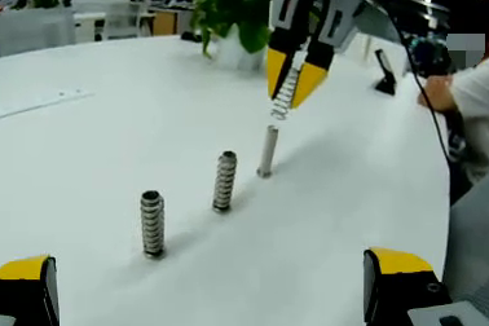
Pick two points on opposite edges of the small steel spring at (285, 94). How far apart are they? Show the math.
Actual size ≈ 5.2 cm
Endpoints: (275, 118), (296, 69)
Apparent size = √((296 − 275)² + (118 − 69)²) = 53 px
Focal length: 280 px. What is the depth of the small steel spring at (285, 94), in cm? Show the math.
Distance = focal length × actual size ÷ apparent size = 280 × 5.2 ÷ 53 = 27.5 cm
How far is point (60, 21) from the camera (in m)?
1.154
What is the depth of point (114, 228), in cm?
21.0
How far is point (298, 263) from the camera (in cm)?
19.2
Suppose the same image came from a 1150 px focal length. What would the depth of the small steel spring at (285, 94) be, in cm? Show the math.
Distance = focal length × actual size ÷ apparent size = 1150 × 5.2 ÷ 53 = 112.8 cm
